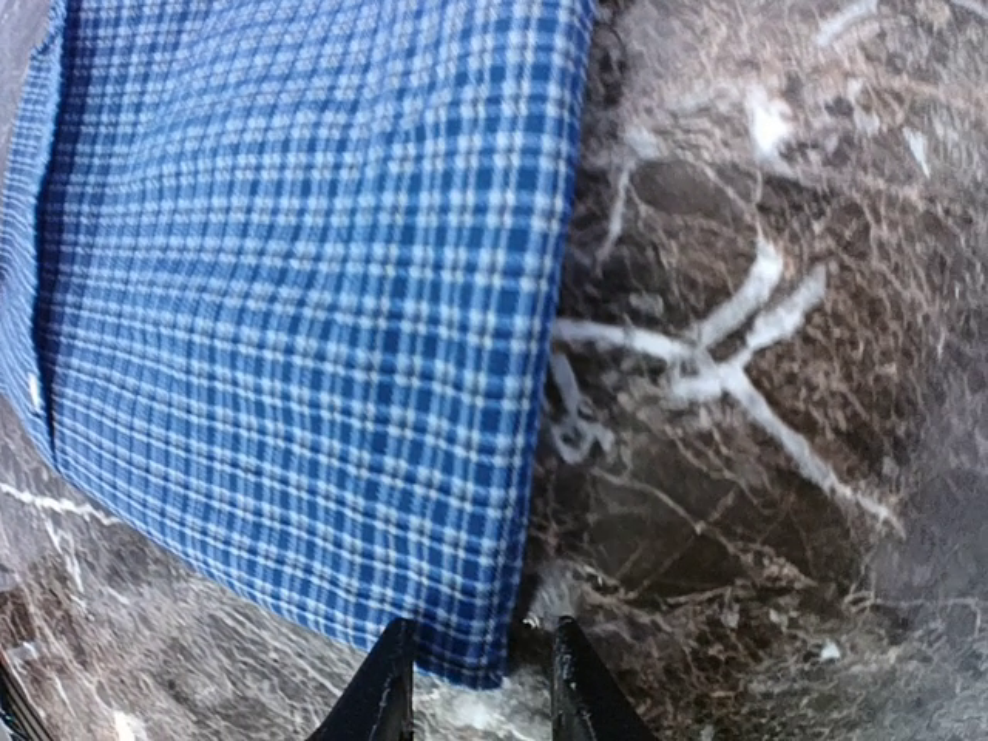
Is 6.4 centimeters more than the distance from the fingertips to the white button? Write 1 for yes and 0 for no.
0
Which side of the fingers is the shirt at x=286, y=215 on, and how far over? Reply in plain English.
4.3 centimeters to the left, approximately.
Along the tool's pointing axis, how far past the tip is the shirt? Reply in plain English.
About 4.9 centimeters, forward only.
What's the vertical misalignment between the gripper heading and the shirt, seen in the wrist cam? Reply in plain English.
Move 7.2 centimeters up.
